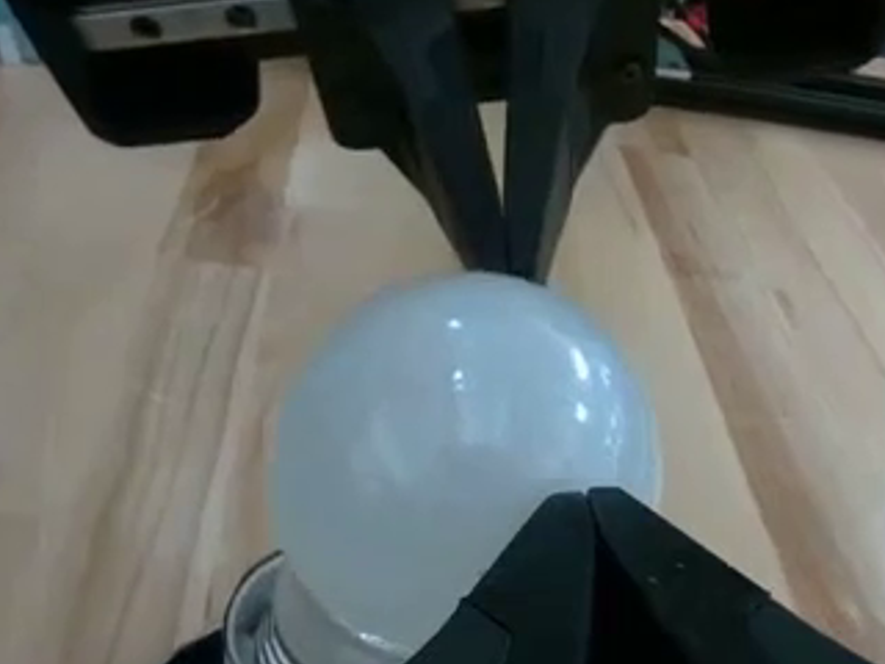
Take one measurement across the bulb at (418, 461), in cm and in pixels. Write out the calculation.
Real size ~ 5.4 cm
Opposite edges: (283, 550), (610, 337)
Apparent size = sqrt((610 - 283)**2 + (550 - 337)**2) = 390 px
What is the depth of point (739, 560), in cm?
30.4
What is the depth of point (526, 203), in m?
0.148
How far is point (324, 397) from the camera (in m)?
0.122
